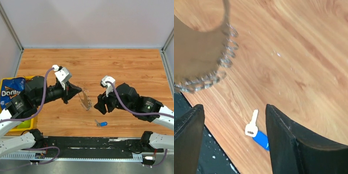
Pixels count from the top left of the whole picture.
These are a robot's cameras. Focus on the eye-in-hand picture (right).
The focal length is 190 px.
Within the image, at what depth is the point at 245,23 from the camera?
1.327ft

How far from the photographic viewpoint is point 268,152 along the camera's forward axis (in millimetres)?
365

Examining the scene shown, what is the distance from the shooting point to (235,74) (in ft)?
1.282

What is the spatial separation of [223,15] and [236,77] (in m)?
0.145

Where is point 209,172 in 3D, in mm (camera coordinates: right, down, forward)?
(-104, 172, 364)

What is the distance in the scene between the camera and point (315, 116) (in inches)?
14.45

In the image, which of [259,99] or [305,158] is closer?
[305,158]

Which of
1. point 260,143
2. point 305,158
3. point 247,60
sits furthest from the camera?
point 247,60

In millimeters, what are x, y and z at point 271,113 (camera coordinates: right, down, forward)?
(6, 17, 122)

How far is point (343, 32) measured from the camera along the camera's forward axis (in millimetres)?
384

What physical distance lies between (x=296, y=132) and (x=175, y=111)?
0.363m

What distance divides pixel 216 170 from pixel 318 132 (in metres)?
0.210

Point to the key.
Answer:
[256, 131]

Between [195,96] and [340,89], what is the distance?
0.953 ft

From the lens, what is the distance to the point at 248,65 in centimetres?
39.1

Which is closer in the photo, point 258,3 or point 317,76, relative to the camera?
point 317,76

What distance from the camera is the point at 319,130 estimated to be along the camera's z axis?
0.363 meters

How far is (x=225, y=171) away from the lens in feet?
1.191
